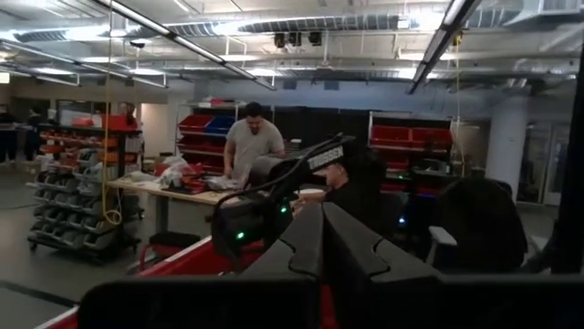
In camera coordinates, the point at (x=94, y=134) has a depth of 2.6 metres.
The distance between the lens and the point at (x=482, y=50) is 3.7 metres.
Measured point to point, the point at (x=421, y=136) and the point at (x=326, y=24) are 1.8 metres apart.
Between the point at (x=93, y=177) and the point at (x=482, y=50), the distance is 4.5 metres.
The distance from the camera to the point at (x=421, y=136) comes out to 3.7 metres.
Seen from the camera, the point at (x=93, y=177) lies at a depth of 2.5 metres.
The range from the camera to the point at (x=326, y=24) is 3.5 metres.
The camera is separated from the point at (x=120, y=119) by 2.7 metres.
